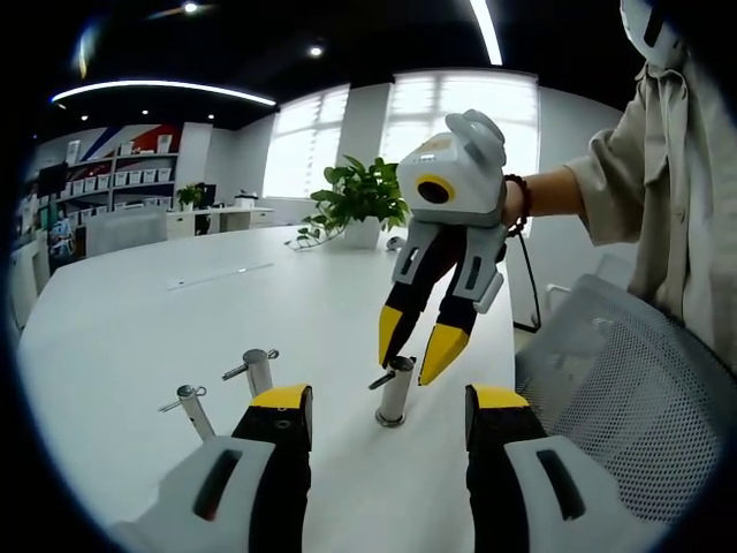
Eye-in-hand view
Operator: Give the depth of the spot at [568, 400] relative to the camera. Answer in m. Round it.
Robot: about 0.18 m
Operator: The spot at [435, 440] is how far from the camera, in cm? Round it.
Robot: about 17 cm
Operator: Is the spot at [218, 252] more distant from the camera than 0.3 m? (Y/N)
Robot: Y
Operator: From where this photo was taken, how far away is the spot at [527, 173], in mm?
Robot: about 1911 mm
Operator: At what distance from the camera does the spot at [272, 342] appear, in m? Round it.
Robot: about 0.28 m
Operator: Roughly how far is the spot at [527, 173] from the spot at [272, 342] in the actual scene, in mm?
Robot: about 2504 mm
